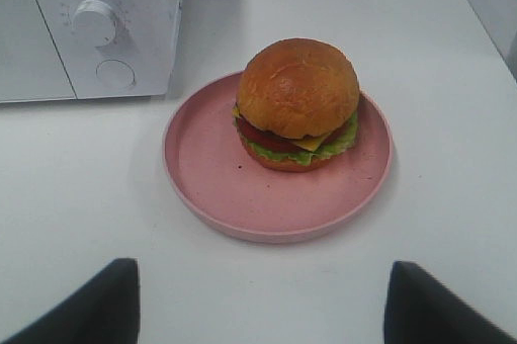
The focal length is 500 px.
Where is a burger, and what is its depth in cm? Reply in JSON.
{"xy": [298, 92], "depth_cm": 39.0}
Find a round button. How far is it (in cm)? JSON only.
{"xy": [114, 74], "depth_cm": 47.9}
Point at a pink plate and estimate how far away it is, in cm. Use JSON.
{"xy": [251, 202], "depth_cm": 43.3}
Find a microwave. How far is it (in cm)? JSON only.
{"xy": [49, 20], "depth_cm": 43.5}
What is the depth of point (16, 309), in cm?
38.2
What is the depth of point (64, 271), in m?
0.400
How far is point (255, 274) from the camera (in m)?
0.393
